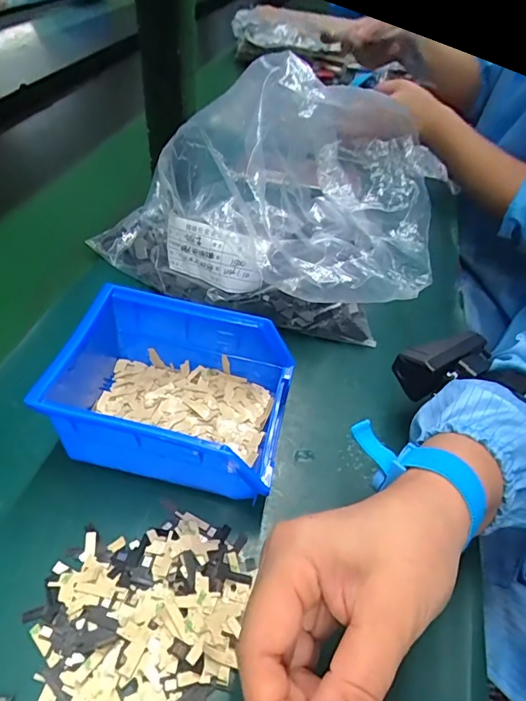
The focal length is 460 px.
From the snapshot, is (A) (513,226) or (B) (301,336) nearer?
(B) (301,336)

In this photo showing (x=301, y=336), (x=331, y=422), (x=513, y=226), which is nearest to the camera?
(x=331, y=422)

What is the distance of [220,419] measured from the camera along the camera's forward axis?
32.5cm

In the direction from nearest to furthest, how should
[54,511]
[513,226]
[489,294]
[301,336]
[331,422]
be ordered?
[54,511] < [331,422] < [301,336] < [513,226] < [489,294]

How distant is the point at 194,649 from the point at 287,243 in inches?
10.47

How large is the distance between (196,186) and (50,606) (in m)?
0.300

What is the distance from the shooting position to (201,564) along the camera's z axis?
26.2cm

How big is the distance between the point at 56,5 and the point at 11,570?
1.661 meters

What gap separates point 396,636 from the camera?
163 mm

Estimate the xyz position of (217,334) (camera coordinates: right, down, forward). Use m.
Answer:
(-0.032, -0.011, 0.324)

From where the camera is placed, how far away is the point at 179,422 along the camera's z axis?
1.045 ft

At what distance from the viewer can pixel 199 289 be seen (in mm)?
404

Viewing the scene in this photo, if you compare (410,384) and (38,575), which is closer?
(38,575)

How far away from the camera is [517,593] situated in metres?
0.338

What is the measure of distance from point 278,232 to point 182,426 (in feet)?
0.549

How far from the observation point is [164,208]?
431 mm

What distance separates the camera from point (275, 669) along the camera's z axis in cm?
16.0

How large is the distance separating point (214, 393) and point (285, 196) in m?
0.158

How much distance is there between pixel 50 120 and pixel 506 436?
3.647ft

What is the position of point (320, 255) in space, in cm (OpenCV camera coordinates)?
(4.3, -7.2, 35.0)

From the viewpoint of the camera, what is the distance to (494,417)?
0.837 ft

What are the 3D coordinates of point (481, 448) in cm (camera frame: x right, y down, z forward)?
(11.4, 5.1, 24.1)

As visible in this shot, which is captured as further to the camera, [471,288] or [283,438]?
[471,288]
